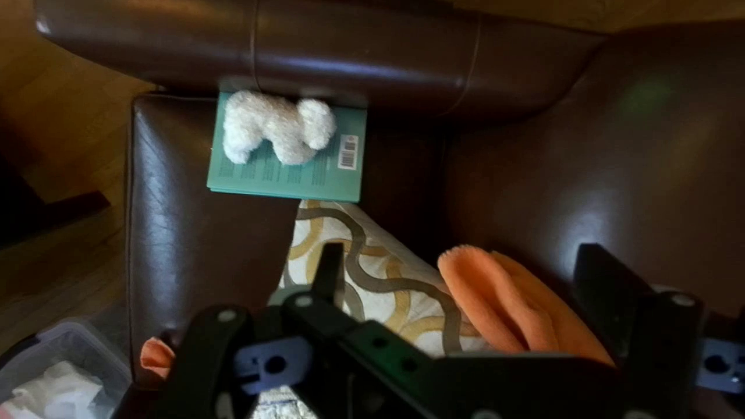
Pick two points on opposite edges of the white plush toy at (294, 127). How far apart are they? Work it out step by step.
Physical size ≈ 16.7 cm
Edge pixels: (223, 127), (335, 128)
Size in pixels = √((335 − 223)² + (128 − 127)²) = 112 px
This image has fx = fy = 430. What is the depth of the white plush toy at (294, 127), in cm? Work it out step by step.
Distance from the camera = focal length × physical size / size in pixels = 430 × 16.7 / 112 = 64.1 cm
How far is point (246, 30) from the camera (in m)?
0.51
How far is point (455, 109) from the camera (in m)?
0.62
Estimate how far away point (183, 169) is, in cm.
69.6
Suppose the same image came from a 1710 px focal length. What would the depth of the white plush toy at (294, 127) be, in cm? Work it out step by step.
Distance from the camera = focal length × physical size / size in pixels = 1710 × 16.7 / 112 = 255.0 cm
